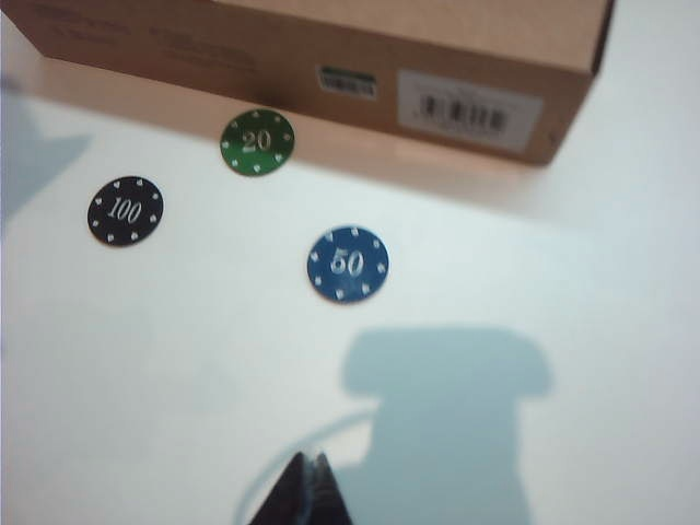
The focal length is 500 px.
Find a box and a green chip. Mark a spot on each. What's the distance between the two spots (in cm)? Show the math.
Box: pixel (485, 76), depth ~ 19.4 cm
Green chip: pixel (258, 137), depth ~ 25.8 cm
Offset in the image plane ~ 10.1 cm
Depth offset = 25.8 - 19.4 = 6.4 cm
Distance = sqrt(offset in the image plane**2 + depth offset**2) = sqrt(10.1**2 + 6.4**2) = 12.0 cm
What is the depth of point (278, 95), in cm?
25.2
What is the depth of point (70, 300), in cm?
24.3
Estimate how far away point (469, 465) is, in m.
0.20
